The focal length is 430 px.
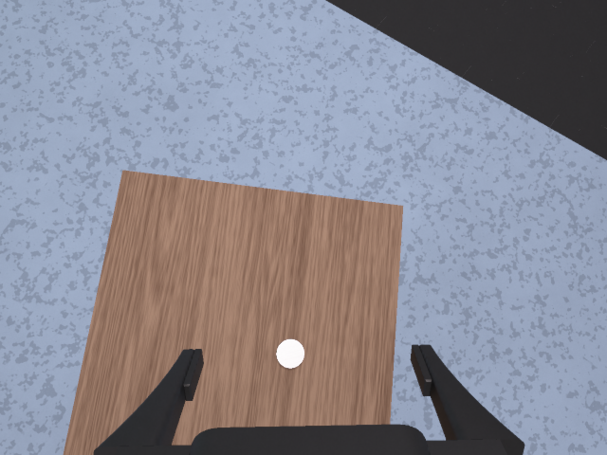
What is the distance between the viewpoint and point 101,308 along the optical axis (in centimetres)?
30.6

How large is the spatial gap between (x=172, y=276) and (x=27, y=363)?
0.11 metres

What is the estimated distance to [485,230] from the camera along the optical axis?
0.34 metres

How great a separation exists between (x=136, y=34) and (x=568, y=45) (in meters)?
1.32

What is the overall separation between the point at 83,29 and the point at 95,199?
5.64 inches

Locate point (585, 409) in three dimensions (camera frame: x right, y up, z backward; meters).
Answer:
(0.207, -0.133, -0.318)

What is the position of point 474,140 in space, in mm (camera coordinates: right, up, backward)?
(141, 71, -356)

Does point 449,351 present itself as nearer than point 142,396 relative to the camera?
No

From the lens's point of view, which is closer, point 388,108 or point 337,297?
point 337,297

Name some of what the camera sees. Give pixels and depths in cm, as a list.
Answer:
- coin (290, 354): 30.7 cm

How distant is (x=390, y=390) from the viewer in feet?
1.02

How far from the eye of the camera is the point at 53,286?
0.31 m

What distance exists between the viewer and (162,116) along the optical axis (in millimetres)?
339

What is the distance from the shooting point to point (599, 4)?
4.205ft

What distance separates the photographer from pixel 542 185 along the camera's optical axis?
35.3cm

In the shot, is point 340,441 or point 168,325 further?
point 168,325

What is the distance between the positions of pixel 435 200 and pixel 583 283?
0.432ft

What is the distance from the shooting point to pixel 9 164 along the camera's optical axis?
1.057ft
